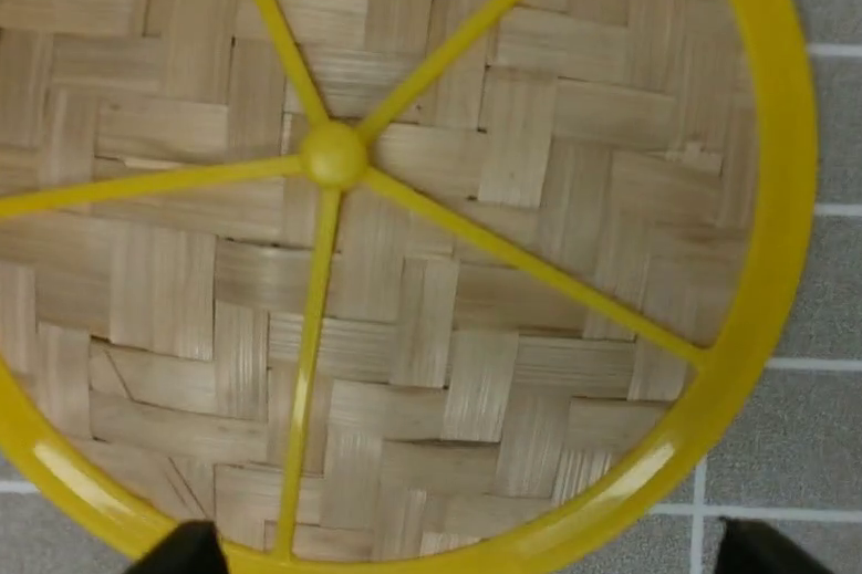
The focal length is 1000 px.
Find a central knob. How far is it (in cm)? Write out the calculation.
Pixel: (336, 154)
Edges: (309, 131), (358, 180)
Span in the image = sqrt((358 - 309)**2 + (180 - 131)**2) = 69 px
True span ~ 1.3 cm
Depth = focal length * true span / span in the image = 1000 * 1.3 / 69 = 18.8 cm
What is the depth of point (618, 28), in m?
0.217
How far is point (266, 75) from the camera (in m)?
0.213
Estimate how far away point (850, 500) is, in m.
0.251
